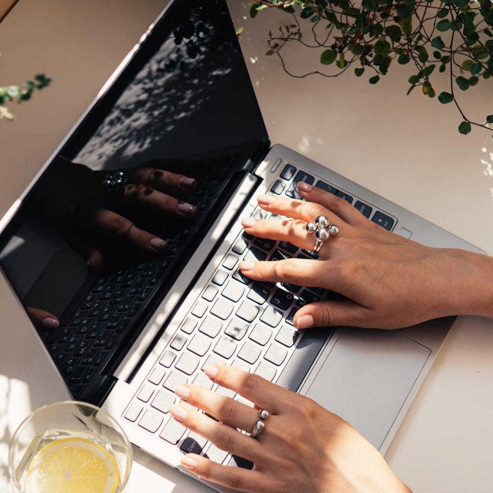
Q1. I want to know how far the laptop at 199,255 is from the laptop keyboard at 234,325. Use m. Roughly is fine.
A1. Approx. 0.07 meters

